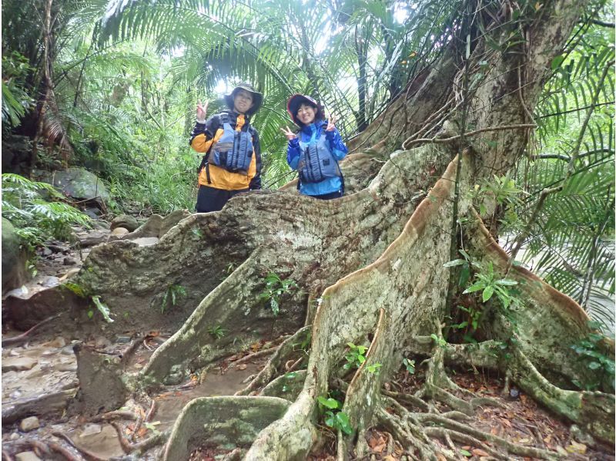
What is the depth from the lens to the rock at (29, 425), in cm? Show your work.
Edge pixels: (19, 424), (39, 424)
Real size across the line of sight ≈ 11.9 cm
Size in pixels = 39 − 19 = 20 px
Focal length ≈ 390 px
Distance = focal length × real size ÷ size in pixels = 390 × 11.9 ÷ 20 = 232.1 cm
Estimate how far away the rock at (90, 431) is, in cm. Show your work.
Edge pixels: (80, 434), (101, 429)
Real size across the line of sight ≈ 13.3 cm
Size in pixels = √((101 − 80)² + (434 − 429)²) = 22 px
Distance = focal length × real size ÷ size in pixels = 390 × 13.3 ÷ 22 = 235.8 cm
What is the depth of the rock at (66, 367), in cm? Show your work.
Edge pixels: (56, 367), (76, 367)
Real size across the line of sight ≈ 15.5 cm
Size in pixels = 76 − 56 = 20 px
Distance = focal length × real size ÷ size in pixels = 390 × 15.5 ÷ 20 = 302.2 cm
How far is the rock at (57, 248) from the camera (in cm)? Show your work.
Edge pixels: (46, 245), (68, 251)
Real size across the line of sight ≈ 30.1 cm
Size in pixels = √((68 − 46)² + (251 − 245)²) = 23 px
Distance = focal length × real size ÷ size in pixels = 390 × 30.1 ÷ 23 = 510.4 cm
